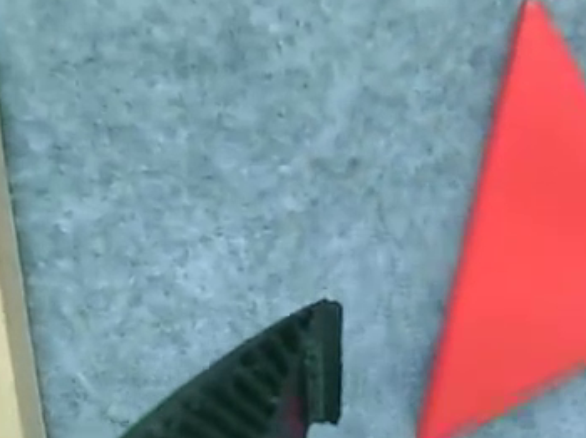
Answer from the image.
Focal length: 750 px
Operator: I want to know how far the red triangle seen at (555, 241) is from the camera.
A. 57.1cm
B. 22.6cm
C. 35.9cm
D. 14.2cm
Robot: D. 14.2cm
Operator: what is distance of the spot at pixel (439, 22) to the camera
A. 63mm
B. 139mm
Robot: B. 139mm
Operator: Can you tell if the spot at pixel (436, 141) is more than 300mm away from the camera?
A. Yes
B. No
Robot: B. No
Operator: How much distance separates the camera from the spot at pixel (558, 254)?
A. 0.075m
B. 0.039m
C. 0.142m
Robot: C. 0.142m
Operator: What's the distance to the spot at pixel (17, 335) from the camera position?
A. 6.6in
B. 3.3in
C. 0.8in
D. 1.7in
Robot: A. 6.6in
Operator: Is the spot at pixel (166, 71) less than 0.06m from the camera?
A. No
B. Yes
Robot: A. No
